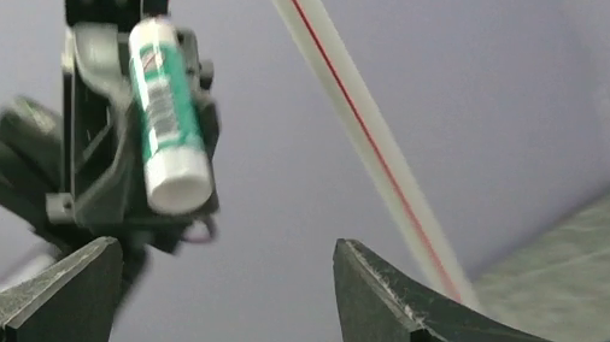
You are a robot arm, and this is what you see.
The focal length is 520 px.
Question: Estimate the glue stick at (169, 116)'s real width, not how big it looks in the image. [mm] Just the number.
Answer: 19

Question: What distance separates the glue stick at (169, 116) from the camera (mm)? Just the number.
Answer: 176

